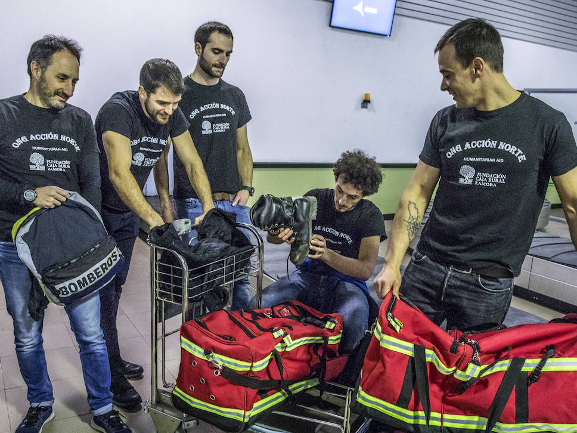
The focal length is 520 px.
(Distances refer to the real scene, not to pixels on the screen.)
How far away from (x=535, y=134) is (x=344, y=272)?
102 cm

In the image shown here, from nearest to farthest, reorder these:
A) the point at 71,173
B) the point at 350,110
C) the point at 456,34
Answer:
the point at 456,34, the point at 71,173, the point at 350,110

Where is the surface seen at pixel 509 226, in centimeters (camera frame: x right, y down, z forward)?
(77, 4, 178)

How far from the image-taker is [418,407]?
1665 mm

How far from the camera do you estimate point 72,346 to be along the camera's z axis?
126 inches

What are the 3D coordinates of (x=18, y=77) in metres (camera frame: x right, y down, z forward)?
(-2.64, -1.36, 5.21)

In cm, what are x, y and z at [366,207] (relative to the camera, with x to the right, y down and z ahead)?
(38, -4, 247)

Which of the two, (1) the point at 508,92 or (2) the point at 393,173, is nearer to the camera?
(1) the point at 508,92

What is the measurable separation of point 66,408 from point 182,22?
14.9ft

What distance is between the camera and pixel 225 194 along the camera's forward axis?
310 cm

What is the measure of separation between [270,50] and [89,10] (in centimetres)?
210

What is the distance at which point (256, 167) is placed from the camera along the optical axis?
665 centimetres

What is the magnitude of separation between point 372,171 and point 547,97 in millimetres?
8693

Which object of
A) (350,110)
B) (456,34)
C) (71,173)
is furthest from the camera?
(350,110)

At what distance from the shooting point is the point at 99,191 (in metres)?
2.25

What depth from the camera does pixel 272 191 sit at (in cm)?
681

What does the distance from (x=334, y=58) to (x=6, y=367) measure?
5456 mm

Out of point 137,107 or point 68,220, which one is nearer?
point 68,220

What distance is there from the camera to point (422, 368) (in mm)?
1652

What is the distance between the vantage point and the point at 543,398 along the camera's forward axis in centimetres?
159

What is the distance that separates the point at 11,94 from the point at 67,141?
366 cm

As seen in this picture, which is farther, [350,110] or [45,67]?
[350,110]

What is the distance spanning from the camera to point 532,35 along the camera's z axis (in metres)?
8.64
